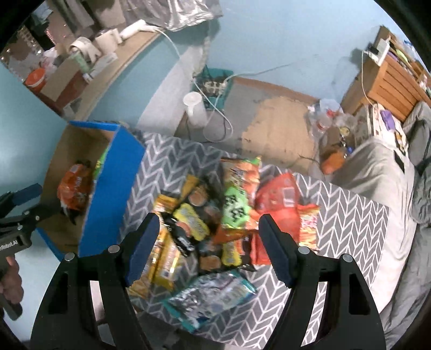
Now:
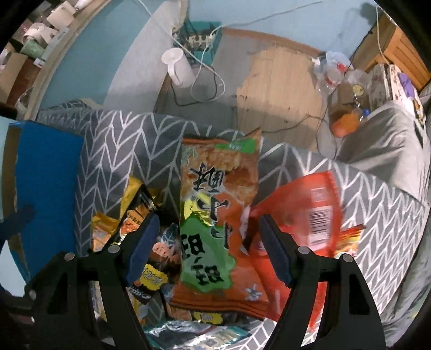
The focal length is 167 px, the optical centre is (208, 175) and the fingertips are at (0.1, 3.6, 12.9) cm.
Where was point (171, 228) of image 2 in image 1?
[215, 200]
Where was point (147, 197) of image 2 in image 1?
[205, 182]
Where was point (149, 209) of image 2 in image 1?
[205, 189]
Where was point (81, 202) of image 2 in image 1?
[138, 192]
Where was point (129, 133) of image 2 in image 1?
[186, 152]
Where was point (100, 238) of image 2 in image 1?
[162, 210]
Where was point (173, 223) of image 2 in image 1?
[215, 199]
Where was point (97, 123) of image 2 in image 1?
[159, 142]
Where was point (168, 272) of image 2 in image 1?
[209, 228]
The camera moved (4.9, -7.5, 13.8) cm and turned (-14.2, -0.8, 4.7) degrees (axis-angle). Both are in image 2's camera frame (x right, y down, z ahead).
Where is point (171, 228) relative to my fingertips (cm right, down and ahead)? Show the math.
Match in image 1: (215, 200)
Lens distortion: small
Without the rotation = (215, 200) rotated by (14.2, 0.8, -4.7) degrees = (218, 158)
Parallax in y = 158 - 228 = -70 px
Pixels from centre = 158 - 175 = -17 px
Depth = (focal length * move down - pixels from centre * move ahead) / parallax = (167 * (-7.5) - (-17) * 13.8) / (-70) = (-1252.5 - (-234.6)) / (-70) = -1017.9 / (-70) = 14.5 cm
Right of the camera ~ -3.3 cm
Down from the camera ~ 4.9 cm
From the fingertips = (right, down, depth) - fingertips = (-3.3, 4.9, 14.5) - (0.1, 3.6, 12.9) = (-3.4, 1.3, 1.6) cm
Is that point where the fingertips would close? maybe
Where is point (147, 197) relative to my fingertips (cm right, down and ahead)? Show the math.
Match in image 1: (205, 182)
Lens distortion: small
Without the rotation = (205, 182) rotated by (14.2, 0.8, -4.7) degrees = (206, 140)
Parallax in x = 206 - 147 = 59 px
Pixels from centre = 206 - 208 = -2 px
Depth = (focal length * move right - pixels from centre * move ahead) / parallax = (167 * 4.9 - (-2) * 13.8) / 59 = (818.3 - (-27.6)) / 59 = 845.9 / 59 = 14.3 cm
Right of the camera ~ -5.4 cm
Down from the camera ~ 2.0 cm
From the fingertips = (right, down, depth) - fingertips = (-5.4, 2.0, 14.3) - (0.1, 3.6, 12.9) = (-5.5, -1.6, 1.4) cm
Is that point where the fingertips would close? no
